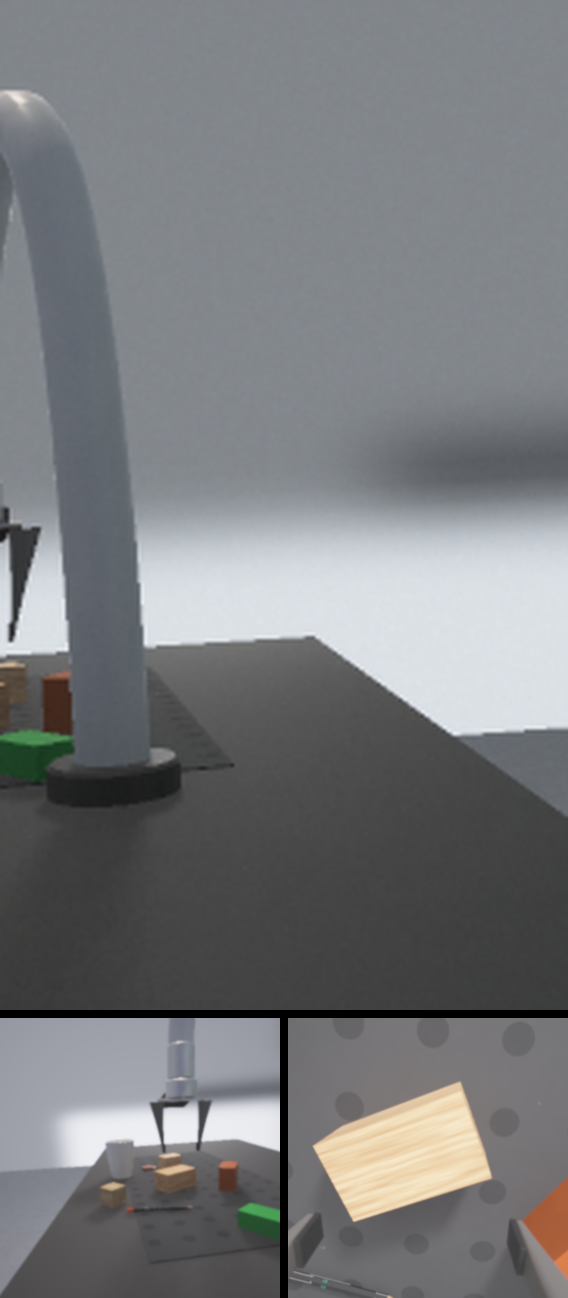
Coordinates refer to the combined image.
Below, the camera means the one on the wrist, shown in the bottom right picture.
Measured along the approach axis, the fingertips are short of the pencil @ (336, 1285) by 7.6 cm.
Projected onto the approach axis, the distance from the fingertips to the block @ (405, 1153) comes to 4.0 cm.
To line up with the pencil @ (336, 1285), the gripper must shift left.
